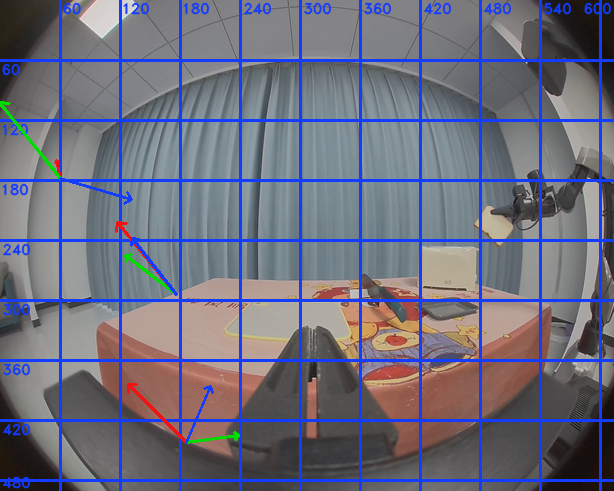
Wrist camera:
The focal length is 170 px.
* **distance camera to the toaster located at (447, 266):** 0.49 m
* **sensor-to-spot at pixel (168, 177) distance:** 1.25 m
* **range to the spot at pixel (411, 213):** 1.21 m
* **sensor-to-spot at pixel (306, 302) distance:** 0.47 m
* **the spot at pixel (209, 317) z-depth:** 0.35 m
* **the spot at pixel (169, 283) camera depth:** 1.27 m
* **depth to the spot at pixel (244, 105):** 1.23 m
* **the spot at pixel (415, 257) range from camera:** 1.21 m
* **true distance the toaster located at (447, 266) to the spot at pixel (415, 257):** 0.82 m
